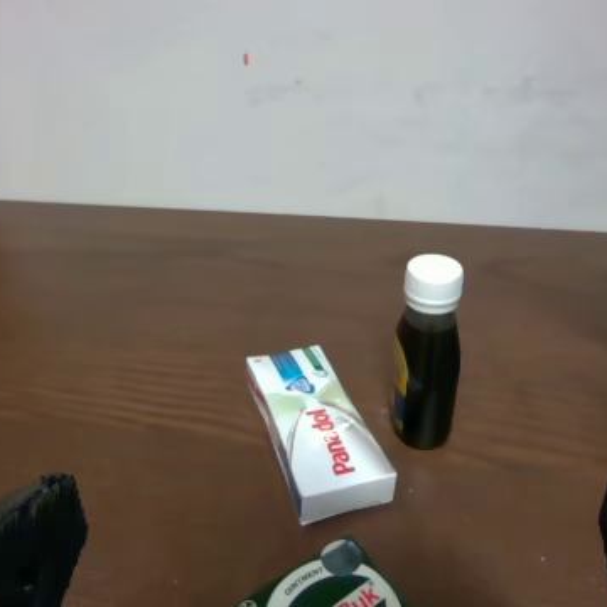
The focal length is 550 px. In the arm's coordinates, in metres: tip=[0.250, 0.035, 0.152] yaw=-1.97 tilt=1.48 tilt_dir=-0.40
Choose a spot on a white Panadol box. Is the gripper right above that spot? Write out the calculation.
White Panadol box: pixel (334, 462)
Going straight down, the gripper lands: below the picture
Error right in the picture ≈ 0.004 m
Error up in the picture ≈ 0.132 m
Picture right, in the arm's axes = (cos(yaw), sin(yaw)) = (cos(-1.97), sin(-1.97)) = (-0.389, -0.921)
Picture up, in the arm's axes = (-sin(yaw), cos(yaw)) = (0.921, -0.389)
Move = error right * picture right + error up * picture up = 0.004 * (-0.389, -0.921) + 0.132 * (0.921, -0.389) = (0.120, -0.055) m
Goal = tip + move = (0.250, 0.035) + (0.120, -0.055) = (0.370, -0.020) m
Distance to move = sqrt(0.120^2 + (-0.055)^2) = 0.132 m
Lined up (within 0.02 m)? 0.132 >= 0.02, so no
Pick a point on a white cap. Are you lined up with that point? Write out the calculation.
White cap: pixel (435, 272)
Going straight down, the gripper lands: below the picture
Error right in the picture ≈ 0.054 m
Error up in the picture ≈ 0.181 m
Picture right, in the arm's axes = (cos(yaw), sin(yaw)) = (cos(-1.97), sin(-1.97)) = (-0.389, -0.921)
Picture up, in the arm's axes = (-sin(yaw), cos(yaw)) = (0.921, -0.389)
Move = error right * picture right + error up * picture up = 0.054 * (-0.389, -0.921) + 0.181 * (0.921, -0.389) = (0.146, -0.120) m
Goal = tip + move = (0.250, 0.035) + (0.146, -0.120) = (0.396, -0.085) m
Distance to move = sqrt(0.146^2 + (-0.120)^2) = 0.189 m
Lined up (within 0.02 m)? 0.189 >= 0.02, so no
